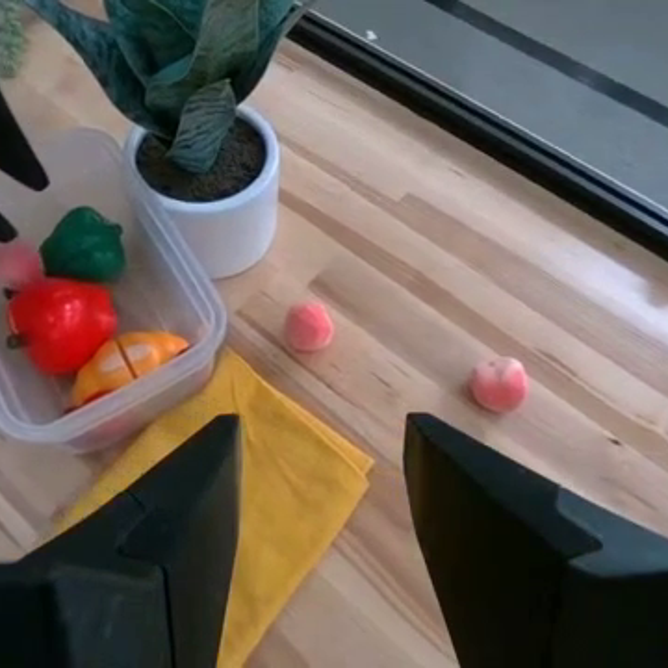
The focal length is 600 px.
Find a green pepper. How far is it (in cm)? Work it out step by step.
Position in the image: (82, 251)
Opposite edges: (41, 244), (121, 244)
Apparent size = 121 - 41 = 80 px
Actual size: about 4.9 cm
Distance from the camera = focal length * actual size / apparent size = 600 * 4.9 / 80 = 36.8 cm
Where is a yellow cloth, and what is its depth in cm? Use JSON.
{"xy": [305, 483], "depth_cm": 34.0}
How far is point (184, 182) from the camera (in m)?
0.360
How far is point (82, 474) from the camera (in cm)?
35.1
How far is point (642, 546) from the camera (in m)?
0.060
